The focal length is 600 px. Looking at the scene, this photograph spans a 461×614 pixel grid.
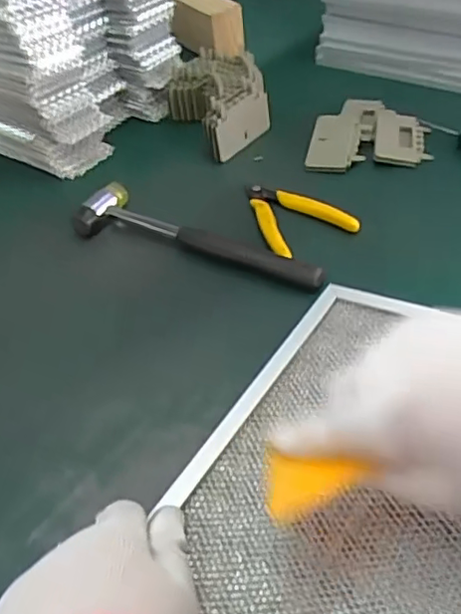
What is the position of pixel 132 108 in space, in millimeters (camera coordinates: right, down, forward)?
(-114, -231, 706)

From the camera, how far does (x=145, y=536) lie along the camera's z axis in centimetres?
30.0

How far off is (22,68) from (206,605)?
1.580 feet

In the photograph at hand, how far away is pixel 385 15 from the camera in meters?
0.69

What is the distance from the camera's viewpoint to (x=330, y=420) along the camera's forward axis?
11.09 inches

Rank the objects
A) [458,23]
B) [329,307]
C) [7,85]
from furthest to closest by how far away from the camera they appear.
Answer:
[458,23] > [7,85] > [329,307]

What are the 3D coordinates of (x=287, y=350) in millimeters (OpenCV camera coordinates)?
(38, 30, 410)

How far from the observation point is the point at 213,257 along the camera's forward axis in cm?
51.2

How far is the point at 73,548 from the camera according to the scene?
0.953 feet

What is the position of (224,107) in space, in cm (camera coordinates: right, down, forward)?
(-0.6, -20.0, 60.5)

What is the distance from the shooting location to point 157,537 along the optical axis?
306mm

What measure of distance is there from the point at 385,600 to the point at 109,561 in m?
0.14

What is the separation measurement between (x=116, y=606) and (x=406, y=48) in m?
0.66

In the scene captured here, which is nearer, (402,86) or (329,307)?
(329,307)

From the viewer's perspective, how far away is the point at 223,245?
506 mm

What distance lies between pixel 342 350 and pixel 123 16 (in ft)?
1.47

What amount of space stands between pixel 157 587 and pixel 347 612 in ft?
0.33

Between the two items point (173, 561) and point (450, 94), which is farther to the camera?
point (450, 94)

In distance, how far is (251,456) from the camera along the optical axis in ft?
1.19

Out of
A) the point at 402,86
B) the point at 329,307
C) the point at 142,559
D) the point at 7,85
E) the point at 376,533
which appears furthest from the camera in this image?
the point at 402,86

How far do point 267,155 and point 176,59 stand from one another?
0.17 meters

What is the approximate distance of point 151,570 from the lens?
281 millimetres

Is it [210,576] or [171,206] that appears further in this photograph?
[171,206]
